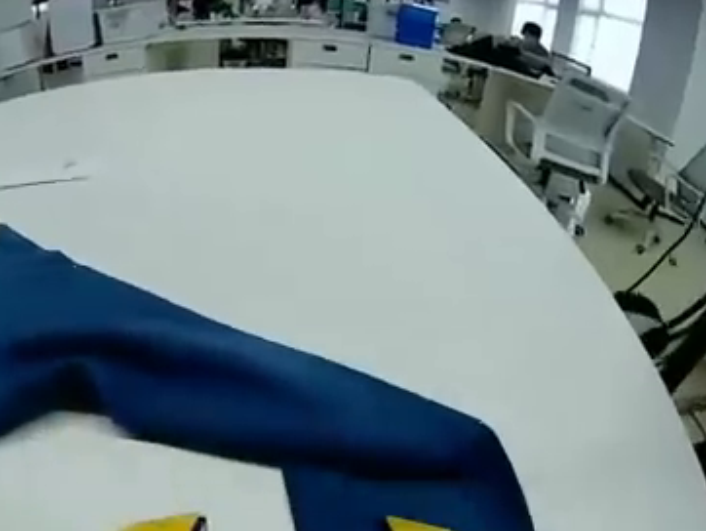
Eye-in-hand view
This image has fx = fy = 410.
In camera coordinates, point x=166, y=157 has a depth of 15.3 in.
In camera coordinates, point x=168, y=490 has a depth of 5.0 in.
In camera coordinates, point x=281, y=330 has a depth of 8.2 in.
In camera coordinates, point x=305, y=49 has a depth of 75.9 in.
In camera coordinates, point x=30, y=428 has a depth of 5.2 in.
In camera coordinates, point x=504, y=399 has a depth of 7.6 in.
